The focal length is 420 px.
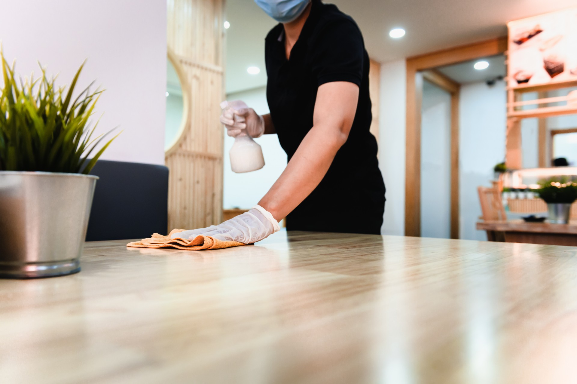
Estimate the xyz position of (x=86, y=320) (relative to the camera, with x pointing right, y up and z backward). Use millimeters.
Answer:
(-114, -72, -238)

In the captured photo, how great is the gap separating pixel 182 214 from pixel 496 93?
553 cm

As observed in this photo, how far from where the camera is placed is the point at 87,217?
16.4 inches

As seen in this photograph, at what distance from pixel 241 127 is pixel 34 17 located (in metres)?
0.68

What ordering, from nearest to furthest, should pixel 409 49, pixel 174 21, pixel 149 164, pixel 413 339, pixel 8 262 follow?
pixel 413 339 < pixel 8 262 < pixel 149 164 < pixel 174 21 < pixel 409 49

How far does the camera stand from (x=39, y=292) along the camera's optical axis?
12.5 inches

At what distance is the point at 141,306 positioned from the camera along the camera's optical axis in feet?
0.88

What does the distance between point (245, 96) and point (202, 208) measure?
4692 mm

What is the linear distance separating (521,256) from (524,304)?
12.2 inches

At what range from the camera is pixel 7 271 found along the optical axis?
0.37m

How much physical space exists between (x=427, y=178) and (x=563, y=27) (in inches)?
132

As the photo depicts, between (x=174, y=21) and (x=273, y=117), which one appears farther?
(x=174, y=21)

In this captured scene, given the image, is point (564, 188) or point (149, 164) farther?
point (564, 188)

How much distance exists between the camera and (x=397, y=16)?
4.38m

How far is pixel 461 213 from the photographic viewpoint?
6898 mm

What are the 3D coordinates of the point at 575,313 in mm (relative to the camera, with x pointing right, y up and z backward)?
(180, -76, -265)

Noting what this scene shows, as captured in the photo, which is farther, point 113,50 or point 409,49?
point 409,49

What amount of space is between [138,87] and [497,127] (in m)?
6.46

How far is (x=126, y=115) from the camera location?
1.38m

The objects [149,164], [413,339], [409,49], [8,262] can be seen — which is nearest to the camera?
[413,339]

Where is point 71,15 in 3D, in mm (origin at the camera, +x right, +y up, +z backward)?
(-639, 519, -1242)

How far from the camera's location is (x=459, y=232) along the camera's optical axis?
6.93 meters

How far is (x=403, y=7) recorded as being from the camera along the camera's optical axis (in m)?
4.19
